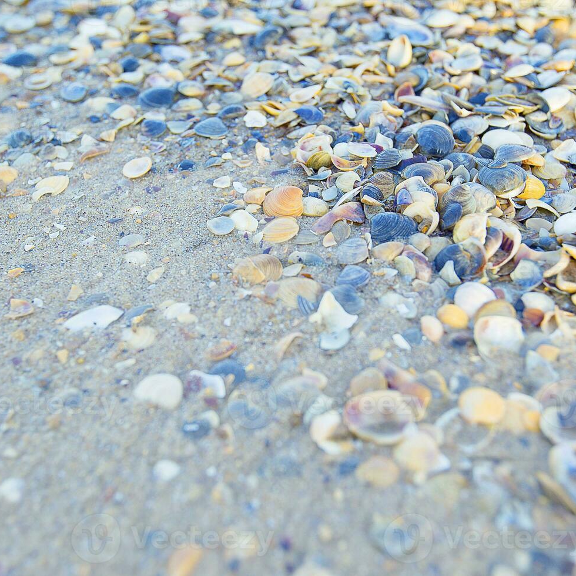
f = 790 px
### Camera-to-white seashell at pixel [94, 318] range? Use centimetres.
28.2 cm

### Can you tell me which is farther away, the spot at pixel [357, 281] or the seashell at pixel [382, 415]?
the spot at pixel [357, 281]

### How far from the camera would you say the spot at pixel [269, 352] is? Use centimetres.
26.6 cm

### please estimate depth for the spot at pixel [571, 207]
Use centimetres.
31.8 cm

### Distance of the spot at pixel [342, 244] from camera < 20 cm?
no

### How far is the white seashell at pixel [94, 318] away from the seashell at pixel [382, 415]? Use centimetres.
11.1 cm

